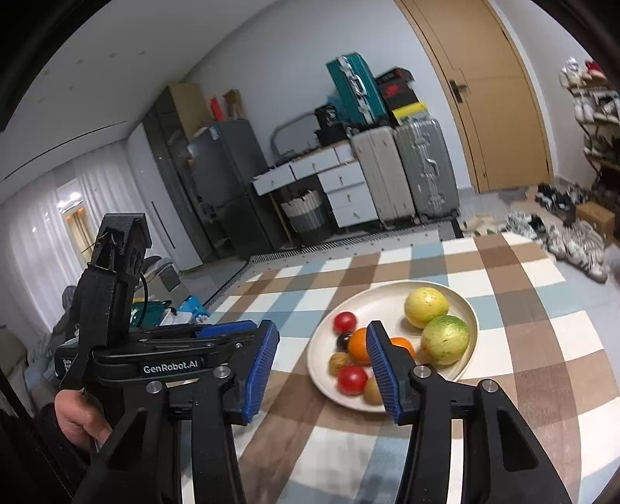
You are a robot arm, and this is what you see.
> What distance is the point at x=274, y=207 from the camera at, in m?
2.23
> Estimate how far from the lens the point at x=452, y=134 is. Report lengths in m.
1.57
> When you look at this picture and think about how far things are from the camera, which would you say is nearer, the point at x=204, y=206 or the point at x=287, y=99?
point at x=287, y=99
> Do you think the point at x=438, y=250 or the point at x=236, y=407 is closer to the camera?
point at x=236, y=407
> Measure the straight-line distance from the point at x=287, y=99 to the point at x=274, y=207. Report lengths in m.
1.10
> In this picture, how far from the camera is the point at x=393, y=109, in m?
1.38
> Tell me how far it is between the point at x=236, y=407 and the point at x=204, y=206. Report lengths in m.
2.77
